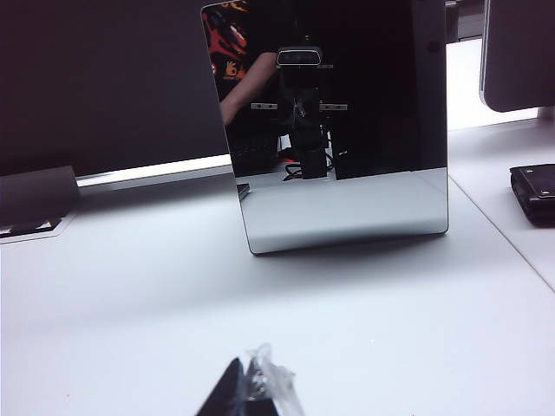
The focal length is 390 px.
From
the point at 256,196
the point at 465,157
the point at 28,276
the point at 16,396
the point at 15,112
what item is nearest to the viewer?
the point at 16,396

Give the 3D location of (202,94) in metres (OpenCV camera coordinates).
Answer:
(-0.117, -0.165, 0.578)

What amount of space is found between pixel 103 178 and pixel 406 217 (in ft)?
1.665

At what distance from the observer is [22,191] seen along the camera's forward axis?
24.27 inches

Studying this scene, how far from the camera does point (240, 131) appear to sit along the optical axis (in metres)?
0.357

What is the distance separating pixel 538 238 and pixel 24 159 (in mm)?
709

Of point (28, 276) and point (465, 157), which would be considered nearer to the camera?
point (28, 276)

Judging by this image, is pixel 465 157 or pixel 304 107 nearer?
pixel 304 107

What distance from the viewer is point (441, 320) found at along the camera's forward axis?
29.4 cm

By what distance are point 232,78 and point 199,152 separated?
295 millimetres

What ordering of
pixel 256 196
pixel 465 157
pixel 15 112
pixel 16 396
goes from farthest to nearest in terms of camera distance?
1. pixel 15 112
2. pixel 465 157
3. pixel 256 196
4. pixel 16 396

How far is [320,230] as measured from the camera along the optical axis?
0.391 meters

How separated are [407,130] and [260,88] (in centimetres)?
13.5

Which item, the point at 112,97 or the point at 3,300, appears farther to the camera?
the point at 112,97

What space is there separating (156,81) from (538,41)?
0.539 m

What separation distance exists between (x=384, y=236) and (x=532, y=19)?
1.293 ft

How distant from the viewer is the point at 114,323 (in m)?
0.350

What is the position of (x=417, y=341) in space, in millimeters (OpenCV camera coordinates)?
(96, 95, 281)

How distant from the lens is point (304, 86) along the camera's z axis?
1.113 feet

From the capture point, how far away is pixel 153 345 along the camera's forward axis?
1.046ft

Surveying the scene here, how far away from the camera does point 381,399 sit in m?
0.246

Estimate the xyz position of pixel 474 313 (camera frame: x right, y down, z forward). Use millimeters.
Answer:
(143, 79, 295)

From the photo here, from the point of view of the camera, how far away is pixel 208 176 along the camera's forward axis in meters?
0.622
